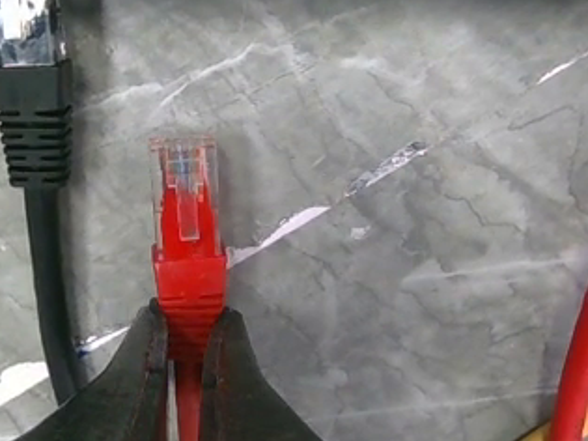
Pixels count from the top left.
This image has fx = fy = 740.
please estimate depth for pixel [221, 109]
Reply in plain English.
In camera coordinates, pixel [221, 109] has a depth of 13.8 centimeters.
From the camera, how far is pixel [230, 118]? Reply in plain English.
Pixel [230, 118] sits 13.9 centimeters from the camera.
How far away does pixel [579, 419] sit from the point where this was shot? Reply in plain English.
Pixel [579, 419] is at a depth of 14.5 centimeters.
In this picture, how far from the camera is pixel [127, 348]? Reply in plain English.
In this image, the depth of pixel [127, 348] is roughly 11.2 centimeters.
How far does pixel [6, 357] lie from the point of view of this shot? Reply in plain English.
The camera sees pixel [6, 357] at a depth of 15.2 centimeters.
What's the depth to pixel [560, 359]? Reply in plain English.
Pixel [560, 359] has a depth from the camera of 15.5 centimeters.
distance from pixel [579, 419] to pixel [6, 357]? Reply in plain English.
Between pixel [579, 419] and pixel [6, 357], the distance is 11.6 centimeters.
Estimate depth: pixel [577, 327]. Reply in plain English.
In camera coordinates, pixel [577, 327] has a depth of 14.2 centimeters.
